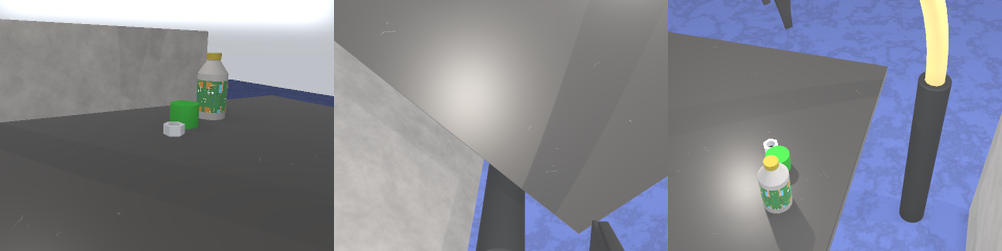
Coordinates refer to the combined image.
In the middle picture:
Measured from the camera, the point at (609, 208) sits behind the point at (575, 74) by 11cm.
Measured from the camera, the point at (443, 35) is 44cm away.
The point at (644, 197) and the point at (588, 180) sit about 90cm from each other.
Checking the point at (588, 180) against the point at (419, 163), the farther from the camera turns out to be the point at (419, 163).
The point at (575, 74) and the point at (609, 208) sit about 24cm from each other.
